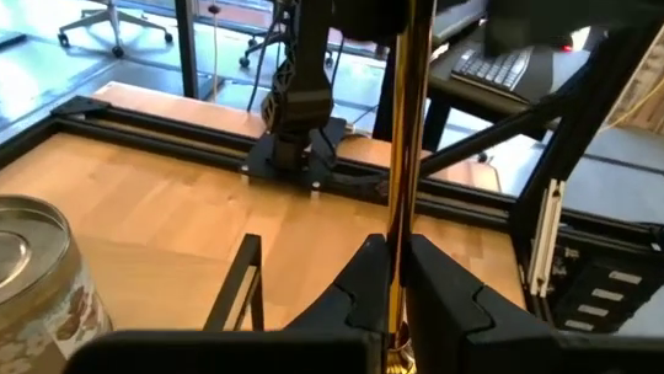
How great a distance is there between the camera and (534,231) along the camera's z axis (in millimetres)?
562

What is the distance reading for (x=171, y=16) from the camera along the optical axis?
316.5 centimetres

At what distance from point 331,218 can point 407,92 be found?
0.495m

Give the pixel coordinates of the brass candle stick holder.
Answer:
(399,117)

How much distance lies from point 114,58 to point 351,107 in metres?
1.648

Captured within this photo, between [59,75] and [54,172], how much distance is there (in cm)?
240.1

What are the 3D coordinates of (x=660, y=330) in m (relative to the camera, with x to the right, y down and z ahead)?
(1.344, 0.586, 1.534)

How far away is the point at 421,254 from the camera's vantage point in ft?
0.293

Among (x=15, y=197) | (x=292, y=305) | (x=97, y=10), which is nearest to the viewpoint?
(x=15, y=197)

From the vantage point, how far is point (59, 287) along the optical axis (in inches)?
7.50

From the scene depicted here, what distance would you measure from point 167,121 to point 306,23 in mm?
342

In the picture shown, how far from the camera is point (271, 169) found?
0.603 metres

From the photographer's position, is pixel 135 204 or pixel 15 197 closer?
pixel 15 197

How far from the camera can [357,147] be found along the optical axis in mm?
710

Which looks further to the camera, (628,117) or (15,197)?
(628,117)

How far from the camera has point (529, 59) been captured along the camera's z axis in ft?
3.208

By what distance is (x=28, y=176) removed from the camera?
55.9 cm

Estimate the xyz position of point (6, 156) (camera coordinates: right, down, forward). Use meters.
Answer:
(-0.446, -0.042, 0.570)
